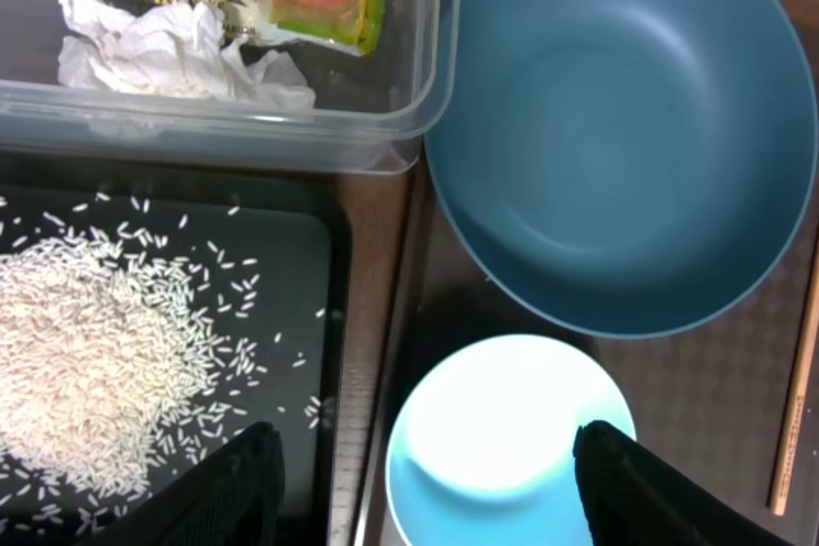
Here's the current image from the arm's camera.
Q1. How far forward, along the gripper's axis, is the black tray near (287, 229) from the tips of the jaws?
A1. Estimated 0.166 m.

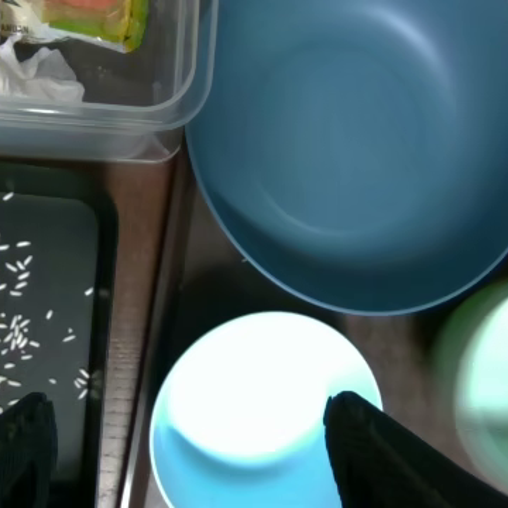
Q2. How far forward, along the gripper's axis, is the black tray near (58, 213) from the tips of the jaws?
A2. Estimated 0.166 m.

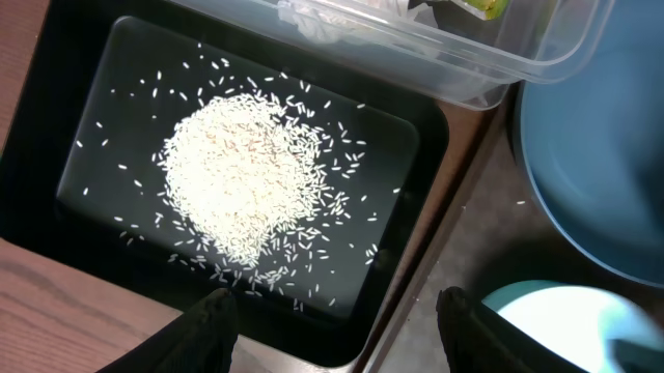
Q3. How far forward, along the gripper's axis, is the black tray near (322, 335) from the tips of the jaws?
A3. Estimated 0.109 m.

